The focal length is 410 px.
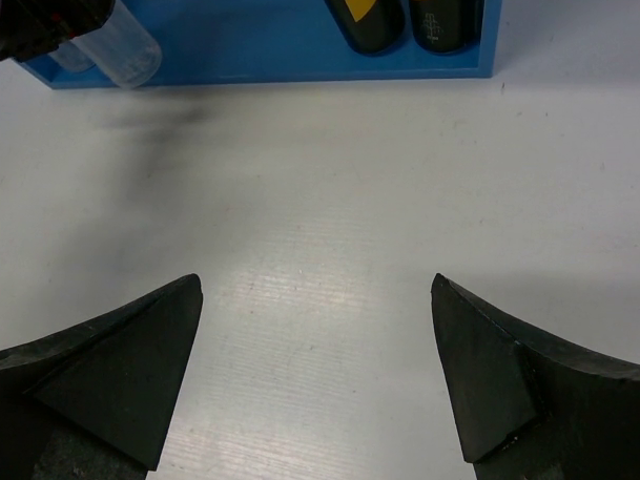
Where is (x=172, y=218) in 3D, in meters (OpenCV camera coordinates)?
(-0.140, -0.020, 0.396)

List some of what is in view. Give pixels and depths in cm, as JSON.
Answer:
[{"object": "table", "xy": [321, 196], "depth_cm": 35.8}]

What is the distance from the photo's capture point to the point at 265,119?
0.401 meters

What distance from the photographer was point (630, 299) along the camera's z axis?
269 millimetres

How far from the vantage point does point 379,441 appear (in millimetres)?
287

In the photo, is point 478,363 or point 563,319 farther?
point 563,319

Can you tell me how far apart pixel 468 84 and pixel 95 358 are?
0.355 meters

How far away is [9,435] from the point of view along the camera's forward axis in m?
0.064

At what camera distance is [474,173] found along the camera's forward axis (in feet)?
1.069

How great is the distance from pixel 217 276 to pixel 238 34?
0.259 metres

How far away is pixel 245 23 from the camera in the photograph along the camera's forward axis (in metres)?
0.435

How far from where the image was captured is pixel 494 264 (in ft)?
0.986

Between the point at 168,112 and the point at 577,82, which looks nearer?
the point at 577,82

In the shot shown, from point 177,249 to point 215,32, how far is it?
0.242 m

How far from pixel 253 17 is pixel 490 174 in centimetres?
29.7

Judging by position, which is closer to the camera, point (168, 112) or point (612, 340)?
point (612, 340)

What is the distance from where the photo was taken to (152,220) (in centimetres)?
40.3

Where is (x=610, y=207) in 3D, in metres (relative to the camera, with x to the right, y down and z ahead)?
(0.209, -0.023, 0.289)
